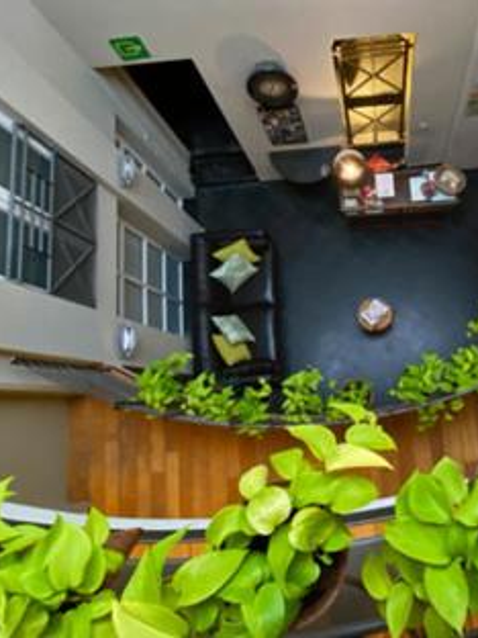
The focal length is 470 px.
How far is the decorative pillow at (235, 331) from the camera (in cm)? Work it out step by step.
Opposite edges: (211, 317), (254, 341)
Actual size ≈ 45.0 cm
Size in the image = √((254 - 211)² + (341 - 317)²) = 49 px
Distance from the camera = focal length × actual size / size in the image = 470 × 45.0 / 49 = 431.6 cm
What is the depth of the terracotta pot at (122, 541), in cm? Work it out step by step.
Opposite edges: (138, 529), (123, 557)
Actual size ≈ 5.1 cm
Size in the image = √((138 - 123)² + (557 - 529)²) = 32 px
Distance from the camera = focal length × actual size / size in the image = 470 × 5.1 / 32 = 74.9 cm
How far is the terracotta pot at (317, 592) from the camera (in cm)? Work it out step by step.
Opposite edges: (346, 550), (294, 631)
Actual size ≈ 12.0 cm
Size in the image = √((346 - 294)² + (631 - 550)²) = 96 px
Distance from the camera = focal length × actual size / size in the image = 470 × 12.0 / 96 = 58.8 cm
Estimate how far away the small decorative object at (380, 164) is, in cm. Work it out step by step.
Opposite edges: (366, 162), (398, 163)
Actual size ≈ 31.9 cm
Size in the image = √((398 - 366)² + (163 - 162)²) = 32 px
Distance from the camera = focal length × actual size / size in the image = 470 × 31.9 / 32 = 468.5 cm
